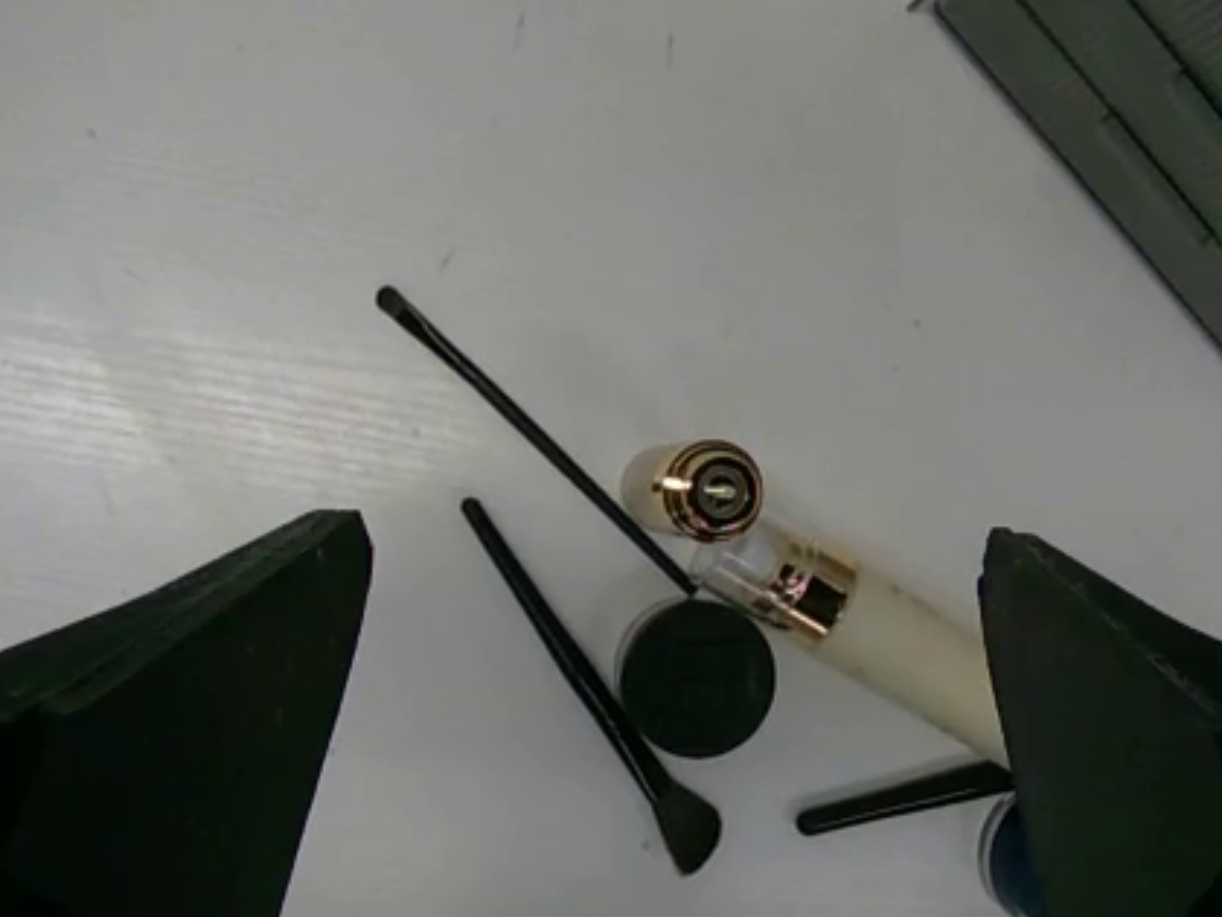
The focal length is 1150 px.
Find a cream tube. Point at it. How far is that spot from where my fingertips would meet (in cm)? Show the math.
Where the fingertips would meet: at (666, 546), depth ≈ 14.9 cm
Cream tube: at (781, 574), depth ≈ 45.5 cm
Forward = object depth - fingertip depth = 45.5 - 14.9 = 30.6 cm
Right of the fingertips ≈ 3.3 cm
Down from the fingertips ≈ 4.6 cm
Distance = sqrt(forward^2 + right^2 + down^2) = sqrt(30.6^2 + 3.3^2 + 4.6^2) = 31.1 cm
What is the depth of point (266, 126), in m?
0.451
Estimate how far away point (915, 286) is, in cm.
51.3
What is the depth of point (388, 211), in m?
0.460
